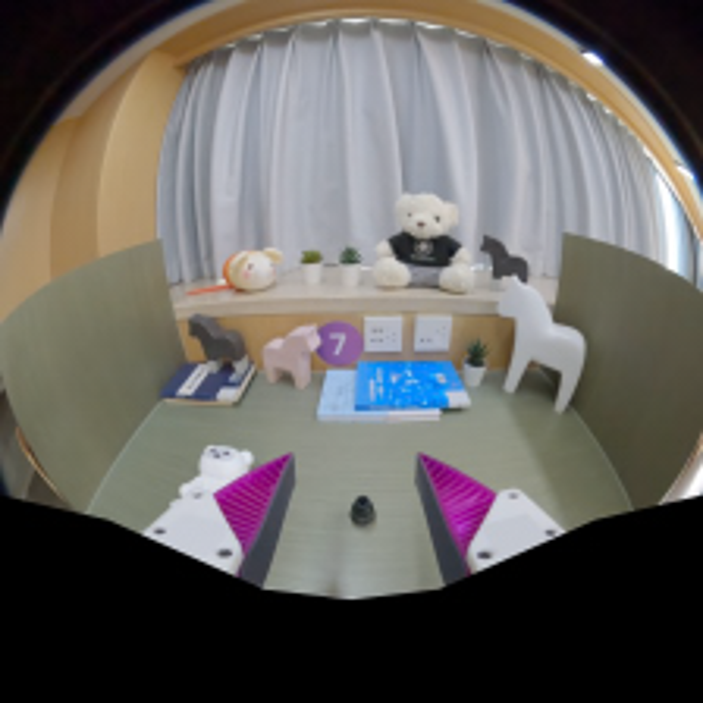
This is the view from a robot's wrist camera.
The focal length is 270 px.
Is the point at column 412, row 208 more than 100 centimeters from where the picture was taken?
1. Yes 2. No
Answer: 2
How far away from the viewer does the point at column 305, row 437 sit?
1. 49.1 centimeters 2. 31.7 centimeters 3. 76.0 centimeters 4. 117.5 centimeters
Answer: 1
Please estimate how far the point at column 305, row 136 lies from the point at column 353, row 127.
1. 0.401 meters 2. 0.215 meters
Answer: 2
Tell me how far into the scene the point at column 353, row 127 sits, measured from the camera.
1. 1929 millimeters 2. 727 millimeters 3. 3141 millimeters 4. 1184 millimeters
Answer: 2
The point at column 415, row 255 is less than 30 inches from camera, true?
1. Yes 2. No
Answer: 1
